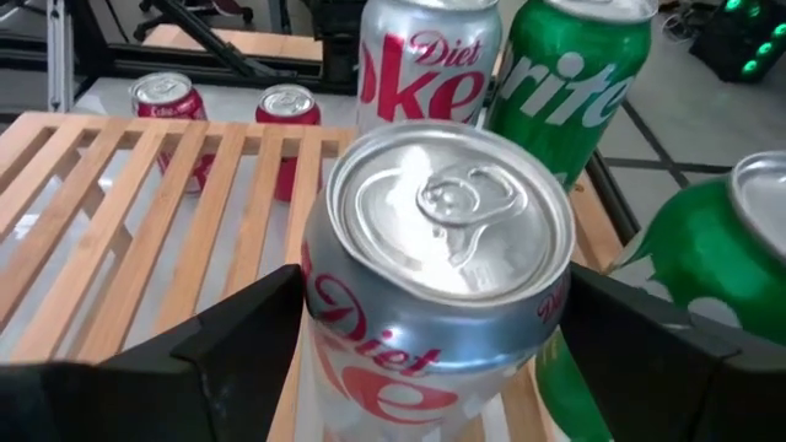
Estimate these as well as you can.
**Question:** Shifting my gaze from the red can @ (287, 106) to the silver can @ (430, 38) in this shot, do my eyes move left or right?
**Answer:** Right

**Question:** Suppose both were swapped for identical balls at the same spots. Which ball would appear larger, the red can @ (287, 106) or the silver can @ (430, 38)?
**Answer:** The silver can

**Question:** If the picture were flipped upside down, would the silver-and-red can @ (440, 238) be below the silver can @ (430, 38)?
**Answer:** No

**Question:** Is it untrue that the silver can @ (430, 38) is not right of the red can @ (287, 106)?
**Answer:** Yes

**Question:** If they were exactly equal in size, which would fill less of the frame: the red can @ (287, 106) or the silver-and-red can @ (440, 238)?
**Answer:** The red can

